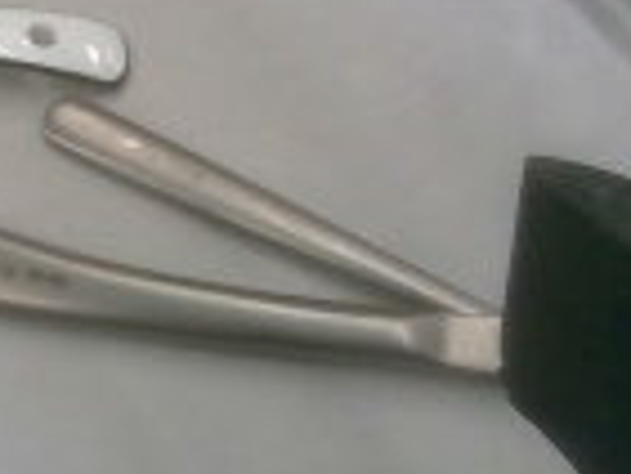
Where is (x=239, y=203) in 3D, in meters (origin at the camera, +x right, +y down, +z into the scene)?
(-0.017, -0.007, 0.207)

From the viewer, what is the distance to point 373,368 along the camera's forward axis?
0.202 m

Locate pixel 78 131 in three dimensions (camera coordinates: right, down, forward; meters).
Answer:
(-0.052, -0.023, 0.207)

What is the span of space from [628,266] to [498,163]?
14.1cm

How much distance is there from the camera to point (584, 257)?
3.66 inches

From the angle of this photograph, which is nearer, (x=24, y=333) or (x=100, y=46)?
(x=24, y=333)

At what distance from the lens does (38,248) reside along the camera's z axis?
19.3 cm

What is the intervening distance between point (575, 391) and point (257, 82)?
14.1 cm

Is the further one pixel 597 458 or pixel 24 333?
pixel 24 333

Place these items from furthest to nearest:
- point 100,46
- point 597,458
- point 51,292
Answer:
1. point 100,46
2. point 51,292
3. point 597,458

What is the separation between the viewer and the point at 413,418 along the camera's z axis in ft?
0.657

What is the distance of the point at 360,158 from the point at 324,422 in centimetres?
5.9

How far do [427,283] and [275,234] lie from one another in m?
0.032

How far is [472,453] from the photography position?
0.200 metres

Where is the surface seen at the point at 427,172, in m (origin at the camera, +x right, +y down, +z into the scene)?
(0.024, -0.015, 0.222)

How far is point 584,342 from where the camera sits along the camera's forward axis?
9.4 cm

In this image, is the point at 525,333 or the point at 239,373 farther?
the point at 239,373

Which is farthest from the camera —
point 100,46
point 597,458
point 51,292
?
point 100,46

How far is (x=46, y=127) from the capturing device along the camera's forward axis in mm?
206

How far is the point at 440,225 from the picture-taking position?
0.715 feet

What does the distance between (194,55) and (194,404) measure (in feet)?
0.265

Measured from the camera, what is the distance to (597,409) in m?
0.093
